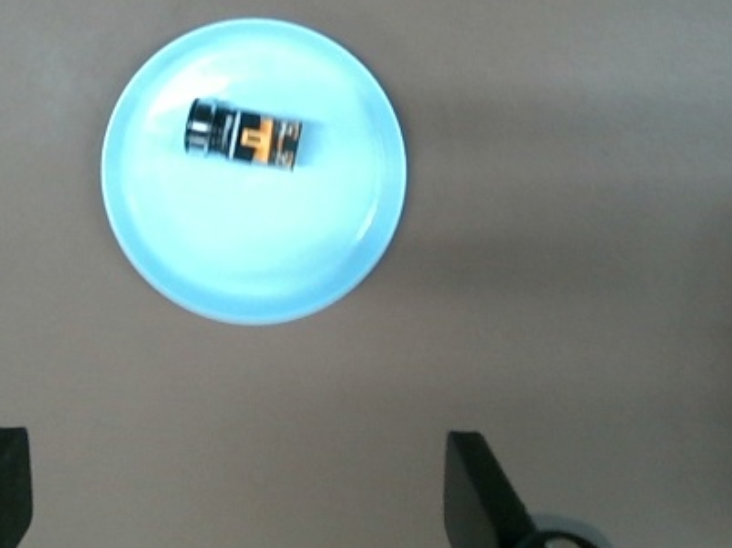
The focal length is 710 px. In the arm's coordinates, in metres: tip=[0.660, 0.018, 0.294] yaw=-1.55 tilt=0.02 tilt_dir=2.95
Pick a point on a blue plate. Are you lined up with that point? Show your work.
Blue plate: at (250, 244)
Spot straight below the gripper: (269, 250)
Gap right in the picture ≈ -0.012 m
Gap up in the picture ≈ 0.003 m
Picture right, in the arm's axes = (cos(yaw), sin(yaw)) = (cos(-1.55), sin(-1.55)) = (0.021, -1.000)
Picture up, in the arm's axes = (-sin(yaw), cos(yaw)) = (1.000, 0.021)
Move = gap right × picture right + gap up × picture up = -0.012 × (0.021, -1.000) + 0.003 × (1.000, 0.021) = (0.003, 0.012) m
Goal = tip + move = (0.660, 0.018) + (0.003, 0.012) = (0.663, 0.030) m
Length of the move = √(0.003² + 0.012²) = 0.012 m
Lined up (within 0.02 m)? 0.012 < 0.02, so yes
